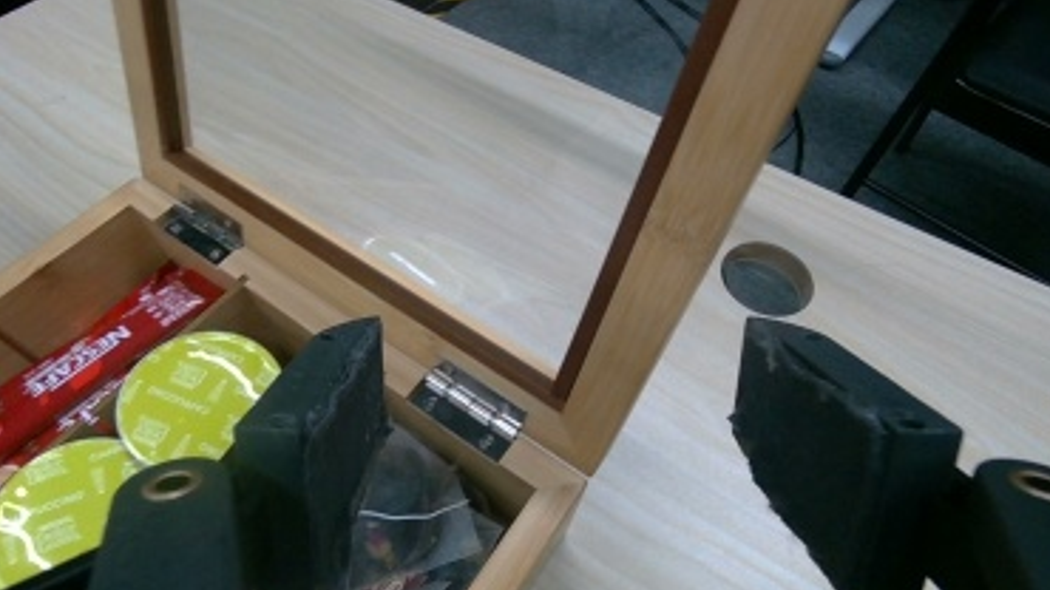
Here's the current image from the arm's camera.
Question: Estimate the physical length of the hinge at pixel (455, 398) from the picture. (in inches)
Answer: 1.5 inches

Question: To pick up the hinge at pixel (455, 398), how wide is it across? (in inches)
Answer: 0.7 inches

